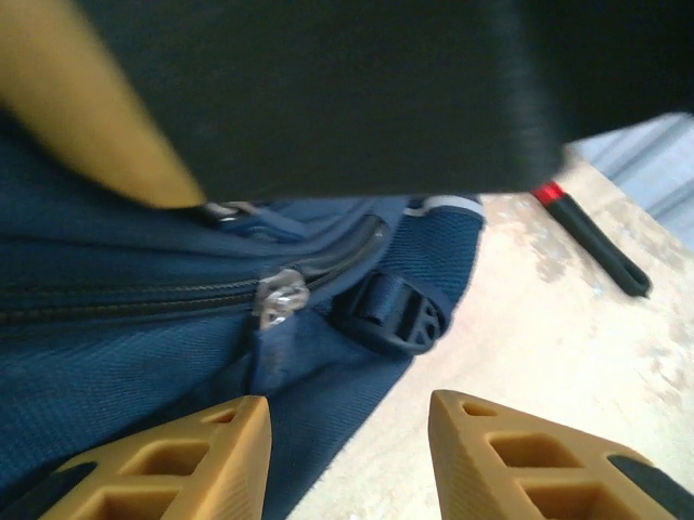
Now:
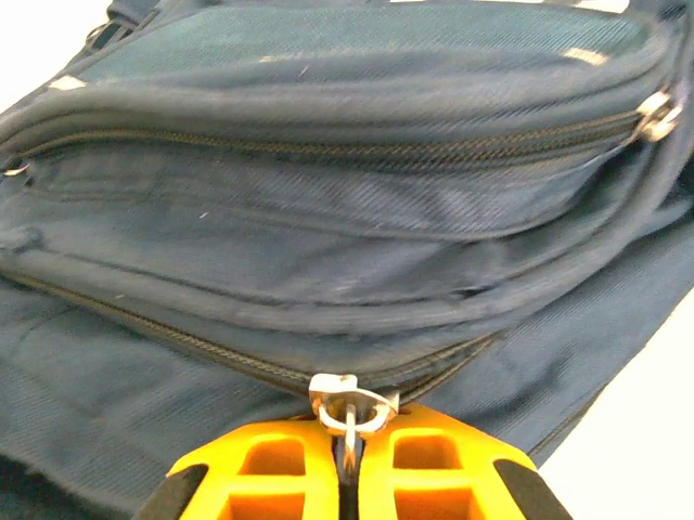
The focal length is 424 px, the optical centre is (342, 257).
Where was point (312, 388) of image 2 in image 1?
moved
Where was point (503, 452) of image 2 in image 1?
on the gripper
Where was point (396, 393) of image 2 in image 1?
moved
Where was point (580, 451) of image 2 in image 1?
out of view
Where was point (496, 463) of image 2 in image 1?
on the gripper
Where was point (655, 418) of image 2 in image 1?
out of view
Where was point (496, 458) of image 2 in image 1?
on the gripper
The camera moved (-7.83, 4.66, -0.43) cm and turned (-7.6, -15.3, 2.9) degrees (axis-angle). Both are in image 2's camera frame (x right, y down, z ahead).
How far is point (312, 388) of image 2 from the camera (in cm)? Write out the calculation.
Same point in image 1: it moved, so can't triangulate
Depth by eye ≈ 7.2 cm
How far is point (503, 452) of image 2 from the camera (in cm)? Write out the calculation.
Same point in image 1: it moves with the camera, so can't triangulate
Depth by eye ≈ 6.5 cm
